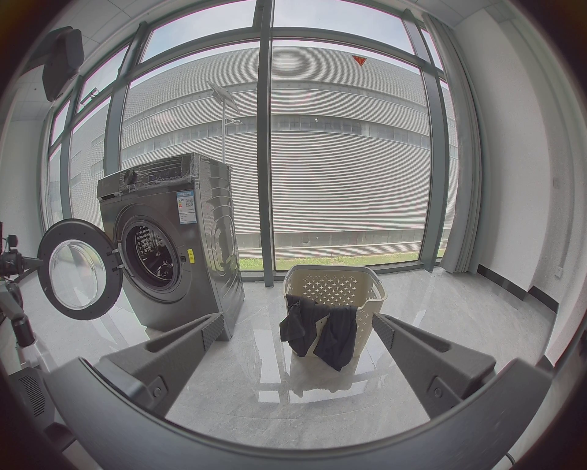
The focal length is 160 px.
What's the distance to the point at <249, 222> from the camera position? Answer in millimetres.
1152 millimetres
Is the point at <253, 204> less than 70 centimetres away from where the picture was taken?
nope
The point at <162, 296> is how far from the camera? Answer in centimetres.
57.4 centimetres
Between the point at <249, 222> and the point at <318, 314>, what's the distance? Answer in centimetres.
85.7 centimetres
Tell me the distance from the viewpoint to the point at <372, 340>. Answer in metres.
0.652 metres
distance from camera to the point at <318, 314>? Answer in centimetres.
48.8 centimetres
